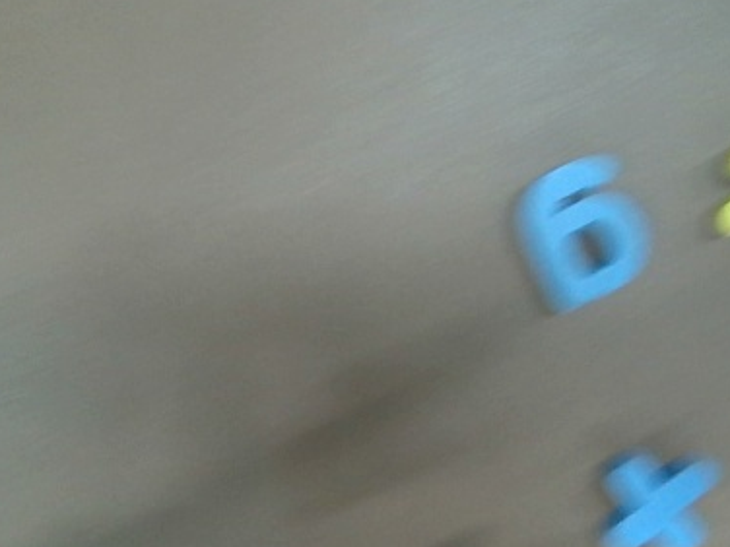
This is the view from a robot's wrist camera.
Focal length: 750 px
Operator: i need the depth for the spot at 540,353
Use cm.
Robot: Around 18.7 cm.
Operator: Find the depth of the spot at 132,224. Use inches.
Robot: The spot at 132,224 sits about 7.3 in away.
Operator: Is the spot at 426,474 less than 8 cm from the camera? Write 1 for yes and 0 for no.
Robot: 0
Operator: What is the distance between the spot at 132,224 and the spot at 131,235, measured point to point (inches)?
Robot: ~0.1 in
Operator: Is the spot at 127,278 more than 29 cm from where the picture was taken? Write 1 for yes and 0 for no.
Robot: 0
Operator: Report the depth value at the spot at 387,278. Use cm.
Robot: Around 18.6 cm.
